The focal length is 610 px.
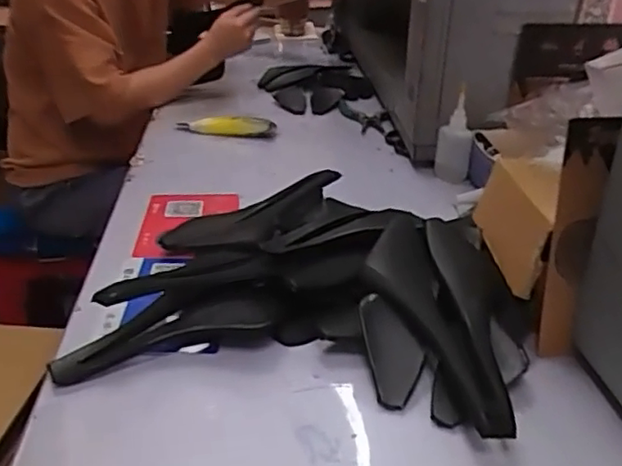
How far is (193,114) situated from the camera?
1.124 m

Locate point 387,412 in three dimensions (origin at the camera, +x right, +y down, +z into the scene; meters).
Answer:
(0.060, 0.143, 0.504)

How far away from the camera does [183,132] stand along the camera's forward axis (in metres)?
1.031

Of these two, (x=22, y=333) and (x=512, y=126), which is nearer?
(x=512, y=126)

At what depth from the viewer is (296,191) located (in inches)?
29.40

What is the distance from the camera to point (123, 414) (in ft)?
1.638

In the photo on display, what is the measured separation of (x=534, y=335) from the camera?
577mm

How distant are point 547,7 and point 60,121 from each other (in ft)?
2.888

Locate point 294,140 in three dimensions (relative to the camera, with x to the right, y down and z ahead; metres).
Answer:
(-0.029, -0.158, 1.033)

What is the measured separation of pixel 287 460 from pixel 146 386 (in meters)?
0.143

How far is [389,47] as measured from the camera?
4.597ft

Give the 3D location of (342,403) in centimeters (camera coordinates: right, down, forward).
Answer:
(2.5, 13.8, 50.9)

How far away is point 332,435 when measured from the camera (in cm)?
48.1

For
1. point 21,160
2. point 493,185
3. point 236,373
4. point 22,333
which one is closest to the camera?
point 236,373

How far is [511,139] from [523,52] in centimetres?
11.7

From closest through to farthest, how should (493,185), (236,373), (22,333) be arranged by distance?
(236,373)
(493,185)
(22,333)

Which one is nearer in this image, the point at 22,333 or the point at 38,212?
the point at 22,333

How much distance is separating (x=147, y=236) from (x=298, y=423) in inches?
12.92

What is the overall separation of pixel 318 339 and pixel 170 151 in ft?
1.706

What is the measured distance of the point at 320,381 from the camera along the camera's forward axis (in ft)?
1.749

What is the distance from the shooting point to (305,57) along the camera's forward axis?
5.065 ft

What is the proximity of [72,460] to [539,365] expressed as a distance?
0.394 metres

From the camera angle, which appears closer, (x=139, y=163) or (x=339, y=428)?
(x=339, y=428)
